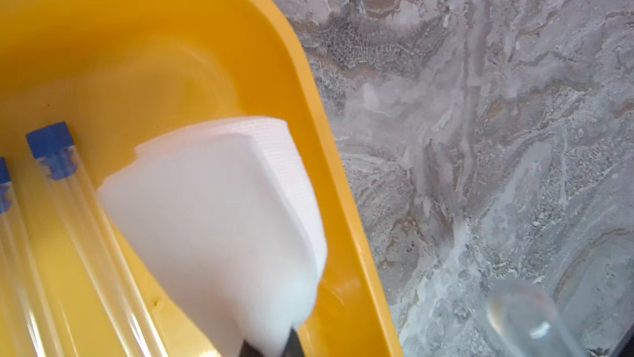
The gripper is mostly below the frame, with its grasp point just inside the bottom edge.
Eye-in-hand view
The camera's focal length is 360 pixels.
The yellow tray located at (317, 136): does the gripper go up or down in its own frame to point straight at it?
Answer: up
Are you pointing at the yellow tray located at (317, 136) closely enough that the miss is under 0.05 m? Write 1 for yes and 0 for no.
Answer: 1
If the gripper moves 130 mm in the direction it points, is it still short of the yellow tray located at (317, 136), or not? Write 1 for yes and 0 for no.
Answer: 0
